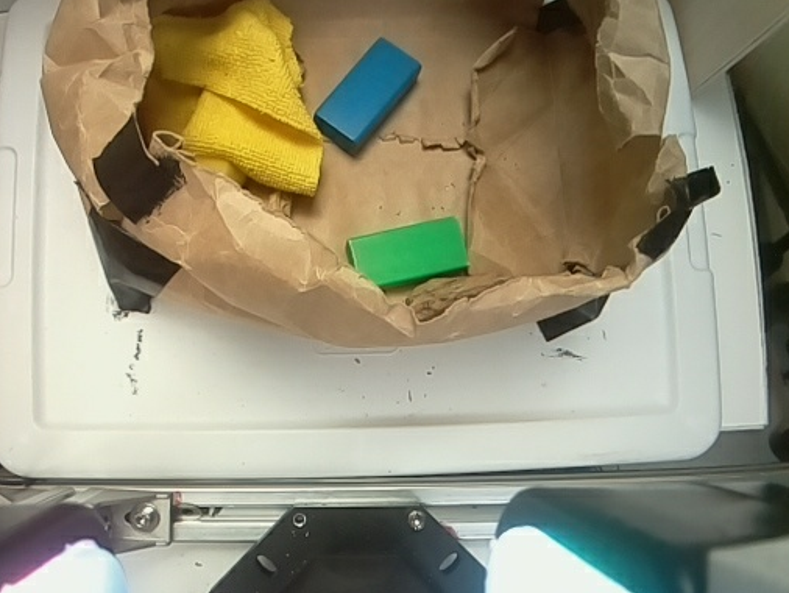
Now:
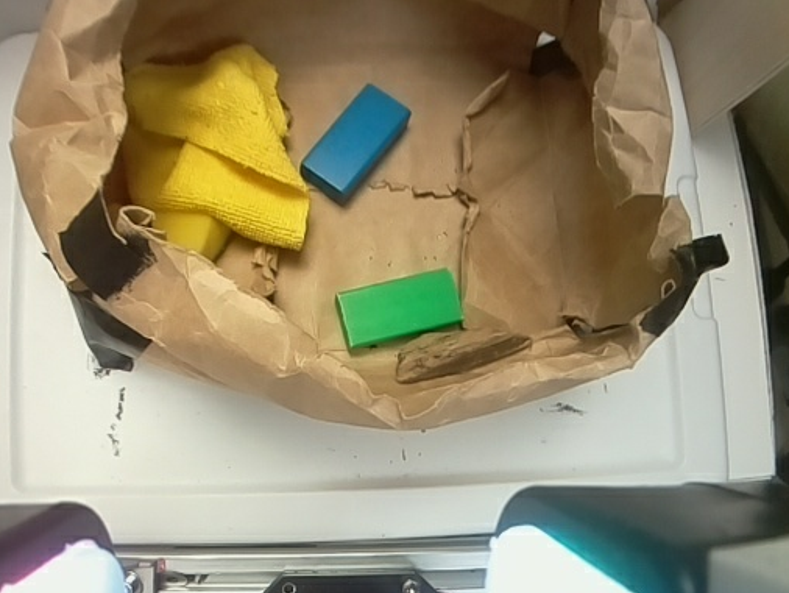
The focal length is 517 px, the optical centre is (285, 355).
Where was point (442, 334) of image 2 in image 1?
[448, 279]
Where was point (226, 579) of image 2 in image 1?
[239, 512]
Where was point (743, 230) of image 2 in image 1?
[739, 191]
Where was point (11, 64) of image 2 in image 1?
[33, 15]
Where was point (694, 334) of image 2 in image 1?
[690, 284]
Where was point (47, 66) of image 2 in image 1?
[79, 4]
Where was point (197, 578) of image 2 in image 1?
[211, 510]
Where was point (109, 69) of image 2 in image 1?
[137, 9]
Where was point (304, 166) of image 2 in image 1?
[318, 116]
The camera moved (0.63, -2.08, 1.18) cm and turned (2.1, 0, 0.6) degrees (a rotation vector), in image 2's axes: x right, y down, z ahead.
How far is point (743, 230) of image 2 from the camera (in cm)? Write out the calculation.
Match in image 1: (739, 191)
Lens distortion: too large to triangulate
Estimated depth ≈ 27.8 cm
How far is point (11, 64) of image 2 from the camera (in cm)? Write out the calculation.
Match in image 1: (33, 15)
Lens distortion: too large to triangulate
Estimated depth ≈ 29.8 cm
